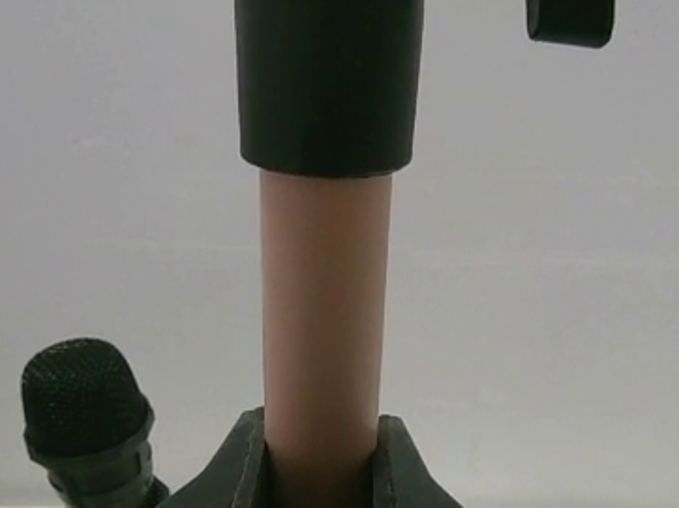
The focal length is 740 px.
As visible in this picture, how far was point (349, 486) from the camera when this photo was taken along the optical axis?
0.330 ft

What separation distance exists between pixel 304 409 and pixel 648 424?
0.583m

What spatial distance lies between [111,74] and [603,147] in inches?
13.99

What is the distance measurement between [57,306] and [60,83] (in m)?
0.170

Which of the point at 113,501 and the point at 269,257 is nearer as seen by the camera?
the point at 269,257

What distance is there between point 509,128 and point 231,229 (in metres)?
0.218

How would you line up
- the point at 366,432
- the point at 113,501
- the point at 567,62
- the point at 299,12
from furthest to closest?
the point at 567,62 > the point at 113,501 > the point at 366,432 > the point at 299,12

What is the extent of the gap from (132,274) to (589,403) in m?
0.390

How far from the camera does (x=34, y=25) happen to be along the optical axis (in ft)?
1.720

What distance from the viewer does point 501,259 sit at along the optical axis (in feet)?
1.874

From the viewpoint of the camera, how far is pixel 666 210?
1.833 ft

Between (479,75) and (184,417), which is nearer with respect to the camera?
(479,75)

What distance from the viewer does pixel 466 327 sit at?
1.930ft

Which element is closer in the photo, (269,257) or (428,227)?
(269,257)

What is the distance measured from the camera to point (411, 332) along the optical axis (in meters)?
0.590

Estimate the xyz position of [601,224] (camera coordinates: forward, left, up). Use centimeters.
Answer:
(56.2, -20.0, 2.2)

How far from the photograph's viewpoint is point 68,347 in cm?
28.3

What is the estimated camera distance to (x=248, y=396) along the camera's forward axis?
608 millimetres

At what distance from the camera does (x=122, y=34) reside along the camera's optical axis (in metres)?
0.526

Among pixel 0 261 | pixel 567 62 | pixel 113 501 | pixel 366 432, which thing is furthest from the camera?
pixel 0 261

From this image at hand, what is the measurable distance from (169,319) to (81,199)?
11.2 centimetres

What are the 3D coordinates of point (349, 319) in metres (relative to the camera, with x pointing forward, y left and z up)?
(0.107, -0.002, -0.010)

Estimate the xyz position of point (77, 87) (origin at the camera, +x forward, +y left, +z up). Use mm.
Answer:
(536, 183, 116)
